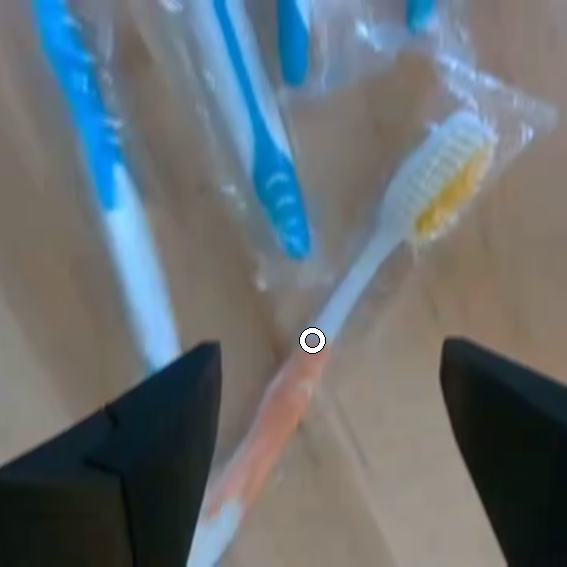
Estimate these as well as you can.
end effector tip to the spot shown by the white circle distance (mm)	27
